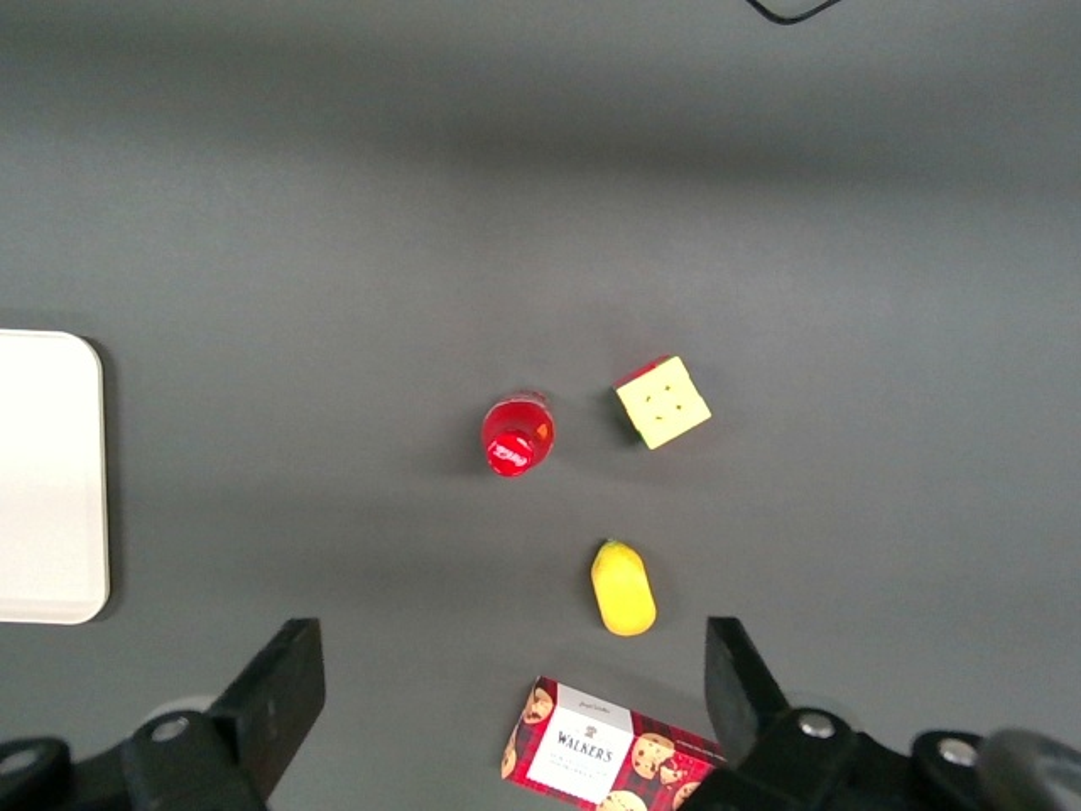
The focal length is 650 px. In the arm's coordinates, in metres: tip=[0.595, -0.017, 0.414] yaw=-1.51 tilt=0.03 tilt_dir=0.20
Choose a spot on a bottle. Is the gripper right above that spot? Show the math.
Bottle: pixel (519, 426)
Going straight down, the gripper lands at: (537, 450)
Error right in the picture ≈ -0.012 m
Error up in the picture ≈ 0.016 m
Picture right, in the arm's axes = (cos(yaw), sin(yaw)) = (cos(-1.51), sin(-1.51)) = (0.061, -0.998)
Picture up, in the arm's axes = (-sin(yaw), cos(yaw)) = (0.998, 0.061)
Move = error right × picture right + error up × picture up = -0.012 × (0.061, -0.998) + 0.016 × (0.998, 0.061) = (0.015, 0.013) m
Target = tip + move = (0.595, -0.017) + (0.015, 0.013) = (0.610, -0.004) m
Length of the move = √(0.015² + 0.013²) = 0.01985 m
Lined up (within 0.02 m)? 0.01985 < 0.02, so yes
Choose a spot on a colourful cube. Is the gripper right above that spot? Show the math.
Colourful cube: pixel (662, 401)
Going straight down, the gripper lands at: (537, 450)
Error right in the picture ≈ 0.097 m
Error up in the picture ≈ 0.021 m
Picture right, in the arm's axes = (cos(yaw), sin(yaw)) = (cos(-1.51), sin(-1.51)) = (0.061, -0.998)
Picture up, in the arm's axes = (-sin(yaw), cos(yaw)) = (0.998, 0.061)
Move = error right × picture right + error up × picture up = 0.097 × (0.061, -0.998) + 0.021 × (0.998, 0.061) = (0.027, -0.096) m
Target = tip + move = (0.595, -0.017) + (0.027, -0.096) = (0.622, -0.113) m
Length of the move = √(0.027² + (-0.096)²) = 0.100 m
Lined up (within 0.02 m)? 0.100 ≥ 0.02, so no
